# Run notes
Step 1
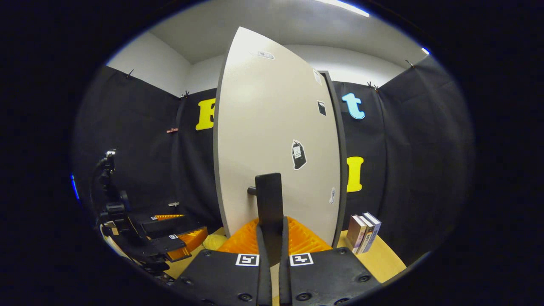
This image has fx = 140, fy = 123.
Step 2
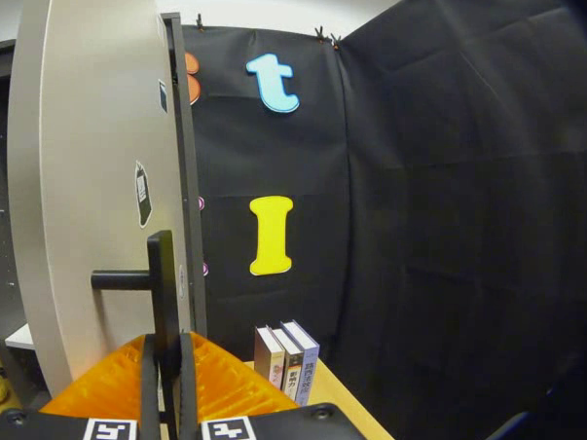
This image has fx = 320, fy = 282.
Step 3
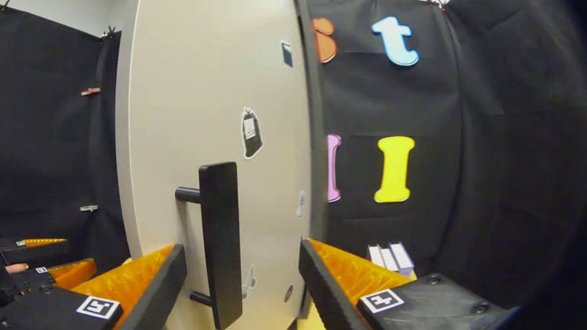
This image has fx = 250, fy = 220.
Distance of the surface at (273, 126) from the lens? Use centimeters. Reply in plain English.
Estimated at 27.5 cm.
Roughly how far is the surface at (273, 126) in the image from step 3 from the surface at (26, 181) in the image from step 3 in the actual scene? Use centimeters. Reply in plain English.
The distance is about 110.1 cm.
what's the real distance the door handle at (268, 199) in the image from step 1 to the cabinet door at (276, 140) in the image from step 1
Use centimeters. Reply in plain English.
Approximately 9.6 cm.
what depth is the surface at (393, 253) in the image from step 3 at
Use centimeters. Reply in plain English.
About 60.8 cm from the camera.
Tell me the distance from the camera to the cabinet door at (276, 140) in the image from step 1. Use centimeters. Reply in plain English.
It's 19.0 cm away.
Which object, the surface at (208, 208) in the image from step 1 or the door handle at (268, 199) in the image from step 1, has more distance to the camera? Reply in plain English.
Probably the surface at (208, 208) in the image from step 1.
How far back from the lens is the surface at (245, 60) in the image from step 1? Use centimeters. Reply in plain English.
About 15.9 cm from the camera.
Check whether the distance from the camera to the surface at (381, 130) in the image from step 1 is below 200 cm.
Yes
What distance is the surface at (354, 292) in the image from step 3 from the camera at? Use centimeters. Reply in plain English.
It's 9.7 cm away.
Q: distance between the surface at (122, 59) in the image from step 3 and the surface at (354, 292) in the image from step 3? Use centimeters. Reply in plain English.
Best guess: 18.5 cm.
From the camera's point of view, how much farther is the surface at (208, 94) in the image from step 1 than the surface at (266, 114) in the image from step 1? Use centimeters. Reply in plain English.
The surface at (208, 94) in the image from step 1 is farther by 83.9 cm.
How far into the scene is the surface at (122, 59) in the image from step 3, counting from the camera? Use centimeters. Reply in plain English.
That's 10.5 cm.
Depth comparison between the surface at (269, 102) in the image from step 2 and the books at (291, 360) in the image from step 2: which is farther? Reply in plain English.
The surface at (269, 102) in the image from step 2 is further.
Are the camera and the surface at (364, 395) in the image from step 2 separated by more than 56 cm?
Yes
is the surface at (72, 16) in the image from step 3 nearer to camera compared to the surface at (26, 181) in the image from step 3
No
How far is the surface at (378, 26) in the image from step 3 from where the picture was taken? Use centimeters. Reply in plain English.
I'd say 87.9 cm.
